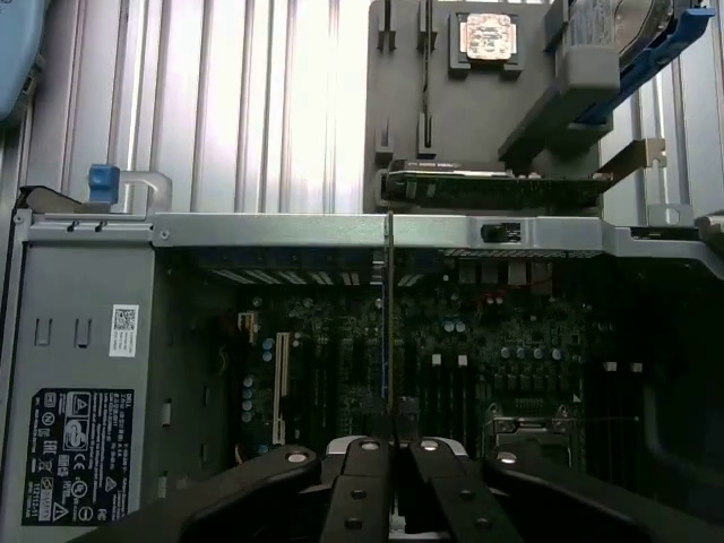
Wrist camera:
depth of the spot at pixel (46, 312) ... 22 centimetres
measured depth of the spot at pixel (588, 137) ... 36 centimetres
the spot at pixel (144, 101)/the spot at pixel (654, 248) farther from lens ... the spot at pixel (144, 101)
the spot at pixel (286, 398) distance from lens ... 34 centimetres
